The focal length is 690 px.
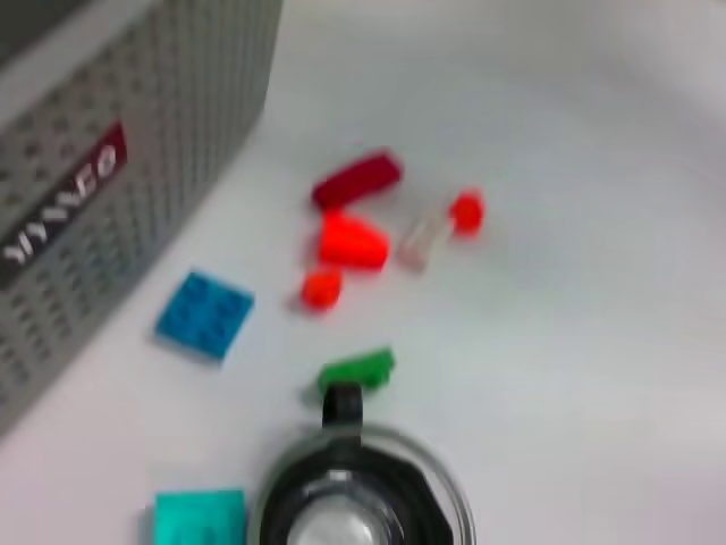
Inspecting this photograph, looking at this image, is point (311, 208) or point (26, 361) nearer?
point (26, 361)

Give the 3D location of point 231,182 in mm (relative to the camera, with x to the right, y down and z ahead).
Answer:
(-63, -49, 353)

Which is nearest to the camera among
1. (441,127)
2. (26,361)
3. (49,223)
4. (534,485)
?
(49,223)

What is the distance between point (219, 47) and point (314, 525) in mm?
175

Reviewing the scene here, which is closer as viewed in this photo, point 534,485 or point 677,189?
point 534,485

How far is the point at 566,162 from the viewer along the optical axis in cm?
41.0

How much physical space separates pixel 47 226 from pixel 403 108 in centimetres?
25.2

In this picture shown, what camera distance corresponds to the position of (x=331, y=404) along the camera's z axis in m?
0.271

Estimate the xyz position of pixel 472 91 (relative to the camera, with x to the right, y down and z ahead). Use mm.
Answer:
(72, -115, 427)

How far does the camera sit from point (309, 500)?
245 millimetres

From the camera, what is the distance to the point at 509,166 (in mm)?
399

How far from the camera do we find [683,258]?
1.270ft

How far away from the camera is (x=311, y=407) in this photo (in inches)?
11.73

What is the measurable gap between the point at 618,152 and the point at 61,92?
1.123 feet

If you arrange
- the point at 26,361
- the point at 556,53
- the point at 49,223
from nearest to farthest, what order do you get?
the point at 49,223 → the point at 26,361 → the point at 556,53

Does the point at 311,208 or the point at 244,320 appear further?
the point at 311,208

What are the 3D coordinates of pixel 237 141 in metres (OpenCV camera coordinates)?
(-0.056, -0.064, 0.327)

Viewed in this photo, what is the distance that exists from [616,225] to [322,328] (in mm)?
185

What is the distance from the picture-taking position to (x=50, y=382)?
264 millimetres

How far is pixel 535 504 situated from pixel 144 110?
0.221 meters

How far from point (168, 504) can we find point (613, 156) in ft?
1.050

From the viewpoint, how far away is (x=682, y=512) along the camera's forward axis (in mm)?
307

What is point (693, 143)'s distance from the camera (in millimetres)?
442
